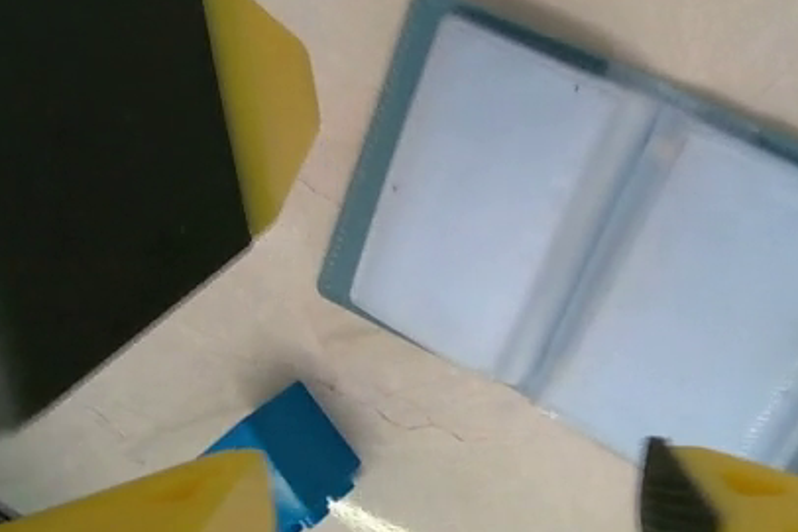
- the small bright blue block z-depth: 26.5 cm
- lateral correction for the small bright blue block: left
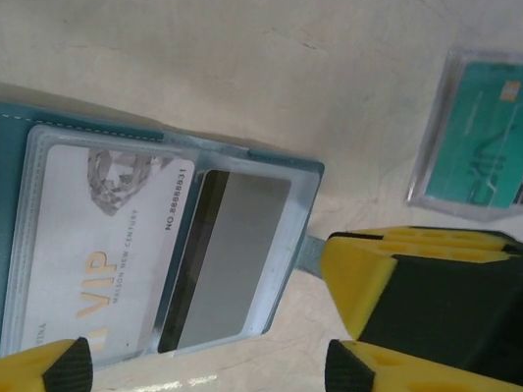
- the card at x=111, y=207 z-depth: 13.1 cm
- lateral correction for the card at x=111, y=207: left
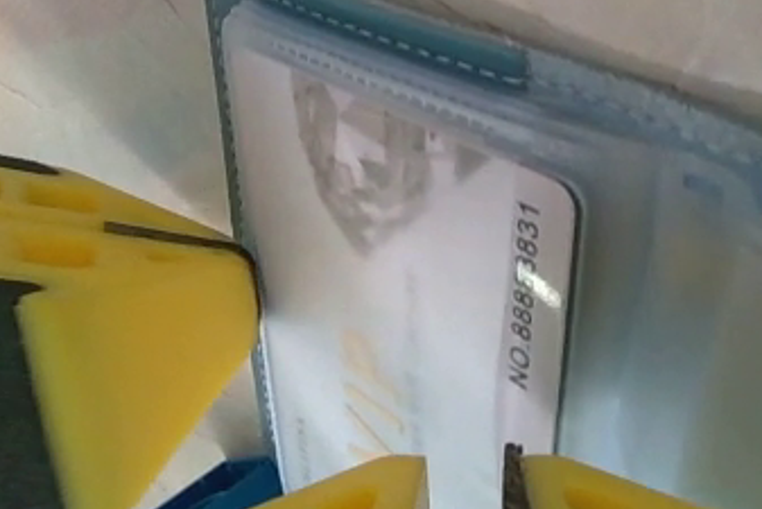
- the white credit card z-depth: 10.6 cm
